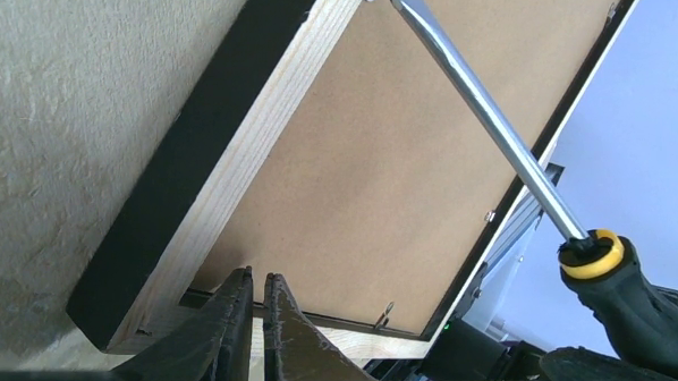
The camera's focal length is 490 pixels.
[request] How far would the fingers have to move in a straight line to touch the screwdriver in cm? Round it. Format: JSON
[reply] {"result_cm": 12}
